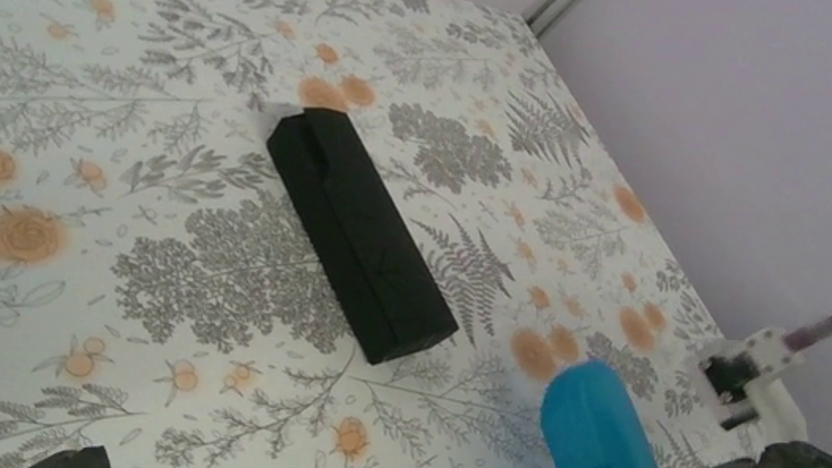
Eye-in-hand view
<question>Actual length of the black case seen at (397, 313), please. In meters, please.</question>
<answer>I'd put the black case seen at (397, 313) at 0.162 m.</answer>
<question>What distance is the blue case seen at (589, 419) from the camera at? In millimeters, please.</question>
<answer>The depth is 395 mm.</answer>
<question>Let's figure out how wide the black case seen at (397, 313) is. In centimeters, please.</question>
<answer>I'd say 5.5 cm.</answer>
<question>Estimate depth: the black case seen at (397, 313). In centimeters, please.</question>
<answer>Somewhere near 38.3 cm.</answer>
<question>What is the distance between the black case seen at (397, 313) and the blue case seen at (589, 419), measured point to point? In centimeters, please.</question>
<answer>Around 12.7 cm, point to point.</answer>
